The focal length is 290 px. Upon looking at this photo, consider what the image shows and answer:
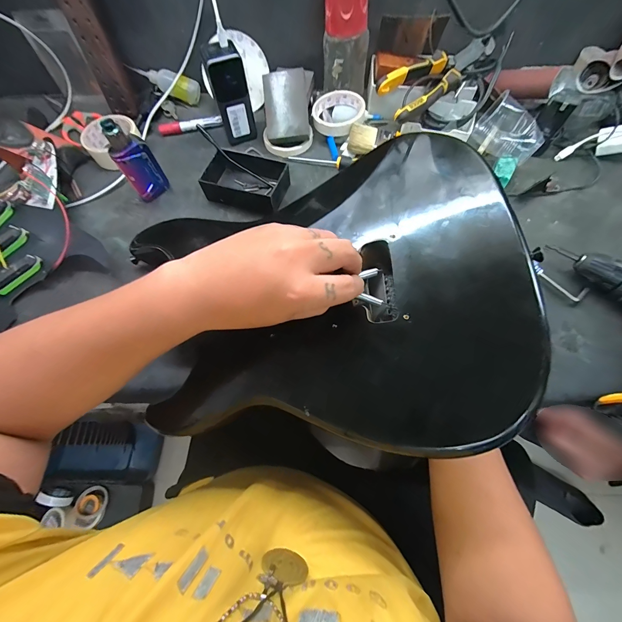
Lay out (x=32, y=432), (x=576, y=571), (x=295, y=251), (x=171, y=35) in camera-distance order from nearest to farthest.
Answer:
(x=295, y=251) < (x=32, y=432) < (x=171, y=35) < (x=576, y=571)

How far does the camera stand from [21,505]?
0.218 m

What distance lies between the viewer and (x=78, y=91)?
1.977 feet

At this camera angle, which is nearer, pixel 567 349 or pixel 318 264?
pixel 318 264

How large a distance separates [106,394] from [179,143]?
47.0 cm

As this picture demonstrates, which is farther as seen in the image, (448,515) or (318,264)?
(448,515)

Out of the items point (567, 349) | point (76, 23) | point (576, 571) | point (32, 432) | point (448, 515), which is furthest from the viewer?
point (576, 571)

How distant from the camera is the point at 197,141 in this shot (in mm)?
535

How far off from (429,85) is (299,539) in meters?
0.666

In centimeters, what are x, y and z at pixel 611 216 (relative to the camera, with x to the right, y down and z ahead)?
(46.5, -14.6, 45.1)

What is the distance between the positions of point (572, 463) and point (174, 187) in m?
1.327

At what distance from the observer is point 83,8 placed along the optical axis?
0.450 meters

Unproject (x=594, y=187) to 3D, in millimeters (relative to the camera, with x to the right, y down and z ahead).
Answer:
(458, -200, 471)

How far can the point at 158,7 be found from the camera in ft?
1.593

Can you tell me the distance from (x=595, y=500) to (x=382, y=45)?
1.307m

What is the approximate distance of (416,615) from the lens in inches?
9.68

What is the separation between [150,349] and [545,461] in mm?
1260

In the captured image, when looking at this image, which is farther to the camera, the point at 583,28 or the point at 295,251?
the point at 583,28

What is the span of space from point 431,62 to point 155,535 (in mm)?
696

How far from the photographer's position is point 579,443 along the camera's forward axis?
35.55 inches

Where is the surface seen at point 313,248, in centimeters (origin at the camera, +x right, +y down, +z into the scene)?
(0.2, -4.6, 21.5)

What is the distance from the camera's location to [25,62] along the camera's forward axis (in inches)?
24.42

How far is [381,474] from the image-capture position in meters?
0.513
